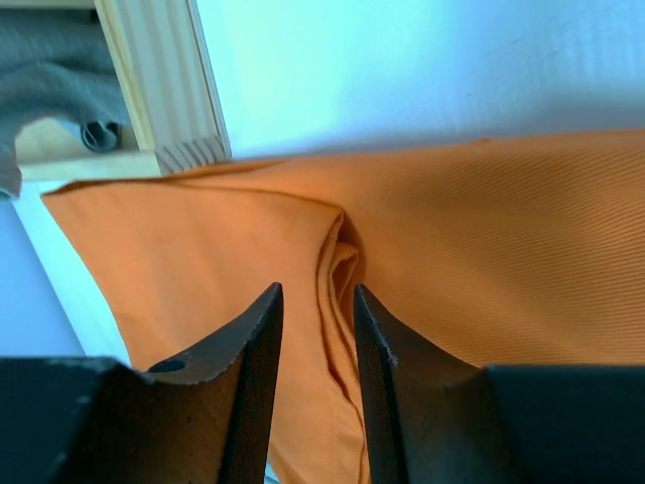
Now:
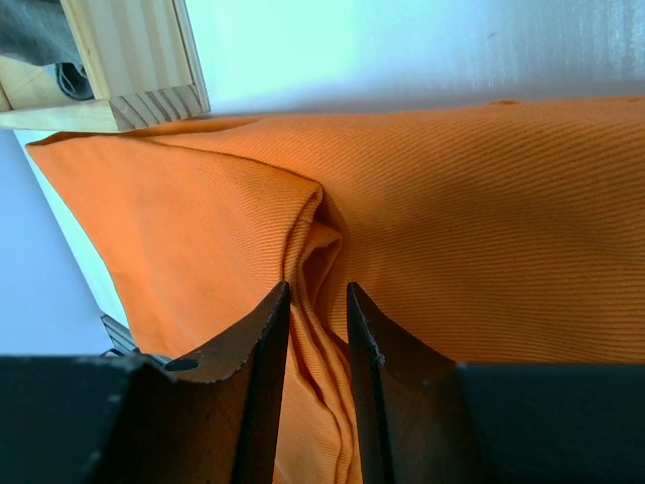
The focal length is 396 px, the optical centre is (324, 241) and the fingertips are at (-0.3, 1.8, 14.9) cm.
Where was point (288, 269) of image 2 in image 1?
[321, 278]
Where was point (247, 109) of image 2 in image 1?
[269, 153]
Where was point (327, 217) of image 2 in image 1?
[347, 235]
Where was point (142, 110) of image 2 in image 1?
[180, 157]
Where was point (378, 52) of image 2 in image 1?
[382, 106]
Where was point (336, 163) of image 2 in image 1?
[356, 192]
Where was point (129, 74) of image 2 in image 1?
[170, 128]
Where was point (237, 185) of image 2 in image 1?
[269, 215]
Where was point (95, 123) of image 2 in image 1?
[134, 170]
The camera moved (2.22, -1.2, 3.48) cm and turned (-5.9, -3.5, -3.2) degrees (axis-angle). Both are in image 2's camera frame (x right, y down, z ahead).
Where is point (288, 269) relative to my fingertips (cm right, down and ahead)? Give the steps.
In image 1: (321, 278)
Lens distortion: small
Without the rotation = (321, 278) rotated by (5.9, 3.5, 3.2) degrees = (344, 238)
Disparity in x = 344 − 288 = 56 px
Pixels from centre = 344 − 324 = 20 px
Depth = (focal length × move right − pixels from centre × move ahead) / disparity = (396 × 2.22 − 20 × 3.48) / 56 = (879.12 − 69.6) / 56 = 809.52 / 56 = 14.5 cm
Right of the camera = (x − centre x) × depth / focal length = (288 − 324) × 14.5 / 396 = -1.3 cm
Down from the camera = (y − centre y) × depth / focal length = (269 − 241) × 14.5 / 396 = 1.0 cm
From the fingertips = (right, down, depth) − fingertips = (-1.3, 1.0, 14.5) − (-0.3, 1.8, 14.9) = (-1.0, -0.8, -0.4) cm
Between the fingers? yes
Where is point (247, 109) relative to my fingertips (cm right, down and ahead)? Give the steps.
In image 1: (269, 153)
Lens distortion: small
Without the rotation = (269, 153) rotated by (5.9, 3.5, 3.2) degrees = (299, 107)
Disparity in x = 299 − 247 = 52 px
Pixels from centre = 299 − 324 = -25 px
Depth = (focal length × move right − pixels from centre × move ahead) / disparity = (396 × 2.22 − (-25) × 3.48) / 52 = (879.12 − (-87)) / 52 = 966.12 / 52 = 18.6 cm
Right of the camera = (x − centre x) × depth / focal length = (247 − 324) × 18.6 / 396 = -3.6 cm
Down from the camera = (y − centre y) × depth / focal length = (109 − 241) × 18.6 / 396 = -6.2 cm
From the fingertips = (right, down, depth) − fingertips = (-3.6, -6.2, 18.6) − (-0.3, 1.8, 14.9) = (-3.3, -8.0, 3.7) cm
Between the fingers? no
